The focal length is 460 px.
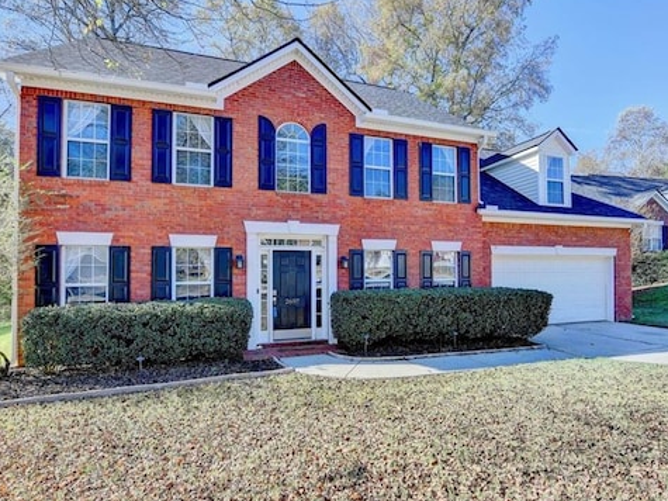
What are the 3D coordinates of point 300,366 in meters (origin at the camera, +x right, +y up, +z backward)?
(-0.63, -2.24, -8.78)

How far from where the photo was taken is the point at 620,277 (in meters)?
14.8

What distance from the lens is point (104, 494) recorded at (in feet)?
12.9

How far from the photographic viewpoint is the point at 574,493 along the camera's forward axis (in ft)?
12.1

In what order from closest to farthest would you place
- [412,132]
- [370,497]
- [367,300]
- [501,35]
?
1. [370,497]
2. [367,300]
3. [412,132]
4. [501,35]

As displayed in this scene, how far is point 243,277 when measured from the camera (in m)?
10.6

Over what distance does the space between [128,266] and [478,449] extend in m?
7.97

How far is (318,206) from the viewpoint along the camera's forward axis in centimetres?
1130

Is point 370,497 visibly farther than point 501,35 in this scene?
No

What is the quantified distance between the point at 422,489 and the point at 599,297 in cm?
1351

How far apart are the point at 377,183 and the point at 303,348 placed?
470 cm

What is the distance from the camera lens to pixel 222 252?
10415mm

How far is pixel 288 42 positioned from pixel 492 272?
839 cm

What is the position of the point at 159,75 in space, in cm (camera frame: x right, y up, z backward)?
(-398, 402, -1079)

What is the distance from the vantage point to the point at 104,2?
6428 millimetres

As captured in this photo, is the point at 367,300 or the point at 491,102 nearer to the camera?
the point at 367,300

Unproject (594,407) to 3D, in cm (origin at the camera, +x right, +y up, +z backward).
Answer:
(348, -210, -586)

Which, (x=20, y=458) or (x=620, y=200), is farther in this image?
(x=620, y=200)

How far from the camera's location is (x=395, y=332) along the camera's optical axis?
33.5 feet

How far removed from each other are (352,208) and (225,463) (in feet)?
26.2

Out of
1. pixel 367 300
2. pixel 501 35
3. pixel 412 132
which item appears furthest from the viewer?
pixel 501 35

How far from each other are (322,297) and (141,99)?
5976 mm

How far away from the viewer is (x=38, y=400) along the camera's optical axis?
268 inches
